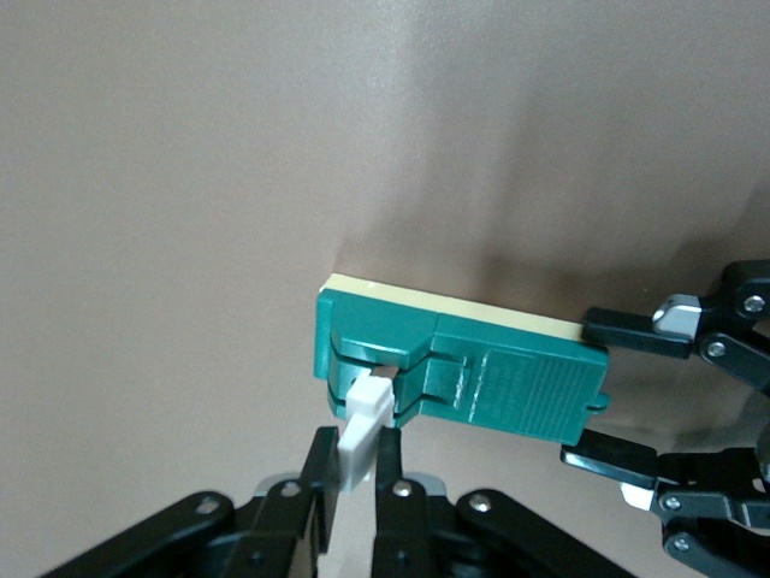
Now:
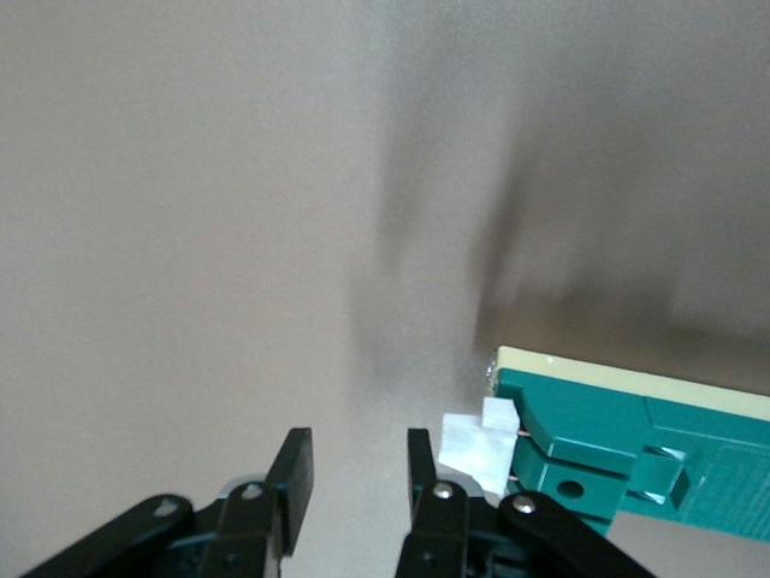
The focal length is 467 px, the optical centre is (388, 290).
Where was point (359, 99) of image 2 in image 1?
[194, 44]
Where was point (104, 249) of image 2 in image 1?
out of view
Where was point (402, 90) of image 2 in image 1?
[229, 38]
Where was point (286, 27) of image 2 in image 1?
out of view
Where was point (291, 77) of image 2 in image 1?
[136, 22]
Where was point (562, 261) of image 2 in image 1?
[374, 195]
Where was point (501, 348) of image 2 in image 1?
[332, 275]
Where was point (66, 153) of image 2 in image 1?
out of view
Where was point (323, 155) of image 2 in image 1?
[169, 96]
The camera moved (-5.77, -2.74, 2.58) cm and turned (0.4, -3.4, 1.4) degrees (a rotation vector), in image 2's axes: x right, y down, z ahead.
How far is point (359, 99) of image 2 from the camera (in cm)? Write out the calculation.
Same point in image 1: (194, 44)
Lens distortion: small
Corrected for the turn = (194, 44) rotated by (-0.4, 3.4, -1.4) degrees = (221, 58)
Disparity in x = 221 − 359 = -138 px
Pixels from centre = 221 − 388 = -167 px
Depth = (focal length × move right − pixels from centre × move ahead) ÷ disparity = (467 × (-5.77) − (-167) × 2.58) ÷ (-138) = (-2694.59 − (-430.86)) ÷ (-138) = -2263.73 ÷ (-138) = 16.4 cm
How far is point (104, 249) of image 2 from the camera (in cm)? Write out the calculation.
Same point in image 1: out of view, so can't triangulate
Depth ≈ 22.4 cm
